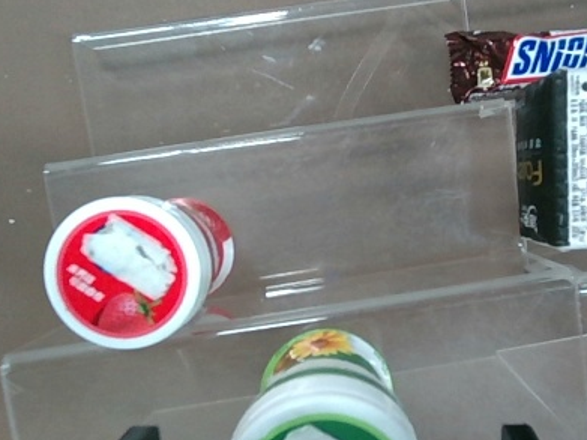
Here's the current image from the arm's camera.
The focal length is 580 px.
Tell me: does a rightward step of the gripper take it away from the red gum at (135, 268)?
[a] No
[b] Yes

b

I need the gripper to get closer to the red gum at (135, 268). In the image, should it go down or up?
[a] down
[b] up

b

